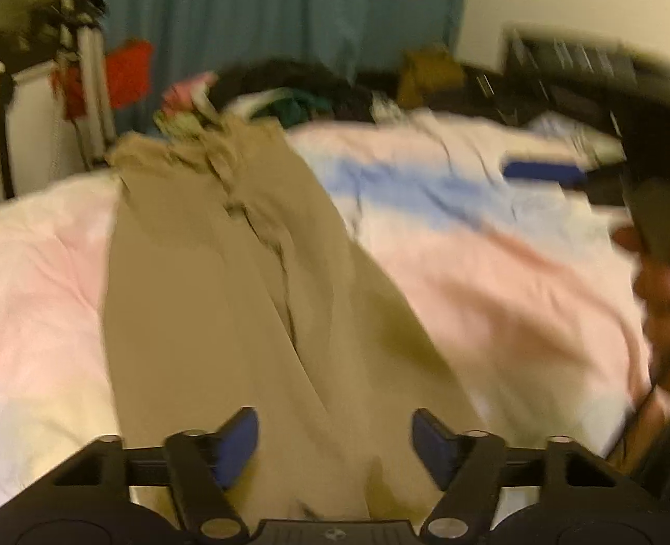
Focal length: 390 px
Along the camera's viewing axis, the surface at (475, 264) is 41.0 centimetres out.
The surface at (567, 357) sits 29.8 centimetres from the camera.
The z-distance from the camera to the surface at (539, 25) is 132.3 centimetres.
The distance from the camera to the surface at (111, 335) is 27.6 centimetres.
The distance separating the surface at (475, 264) and the surface at (567, 357) is roughly 14.9 centimetres.
The vector from the surface at (102, 281) to the surface at (459, 39) has a length of 211.5 centimetres.
